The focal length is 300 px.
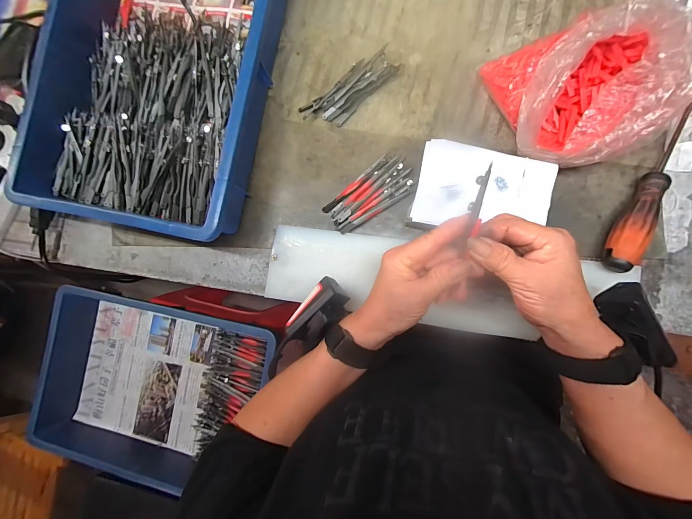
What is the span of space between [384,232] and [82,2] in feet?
1.629

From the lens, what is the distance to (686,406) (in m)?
0.839

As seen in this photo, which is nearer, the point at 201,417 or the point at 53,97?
the point at 53,97

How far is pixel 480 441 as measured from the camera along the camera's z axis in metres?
0.231

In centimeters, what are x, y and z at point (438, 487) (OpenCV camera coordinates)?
(6.2, 15.3, 20.3)

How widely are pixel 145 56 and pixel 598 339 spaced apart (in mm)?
553

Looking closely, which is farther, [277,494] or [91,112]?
[91,112]

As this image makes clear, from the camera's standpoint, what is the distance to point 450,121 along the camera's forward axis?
1.212 feet

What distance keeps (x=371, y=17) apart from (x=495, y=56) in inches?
6.46

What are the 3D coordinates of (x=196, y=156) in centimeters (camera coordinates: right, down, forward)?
(-17.3, -11.9, 35.0)

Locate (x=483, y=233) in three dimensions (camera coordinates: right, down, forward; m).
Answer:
(0.112, -0.021, 0.248)

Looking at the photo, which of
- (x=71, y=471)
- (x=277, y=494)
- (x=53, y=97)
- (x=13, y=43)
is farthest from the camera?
(x=71, y=471)

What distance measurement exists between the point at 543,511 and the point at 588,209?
0.972ft

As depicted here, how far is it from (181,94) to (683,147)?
579 mm

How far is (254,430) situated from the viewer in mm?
287

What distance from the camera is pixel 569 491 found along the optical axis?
0.199m

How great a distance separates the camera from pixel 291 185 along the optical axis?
0.392 m

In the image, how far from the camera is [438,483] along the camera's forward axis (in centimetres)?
20.6

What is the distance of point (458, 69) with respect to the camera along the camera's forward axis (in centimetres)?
36.9

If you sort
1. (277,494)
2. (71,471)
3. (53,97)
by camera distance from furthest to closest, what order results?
(71,471) > (53,97) > (277,494)

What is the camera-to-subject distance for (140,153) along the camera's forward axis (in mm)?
370

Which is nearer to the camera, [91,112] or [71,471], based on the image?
[91,112]

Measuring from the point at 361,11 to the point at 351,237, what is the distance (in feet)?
0.977
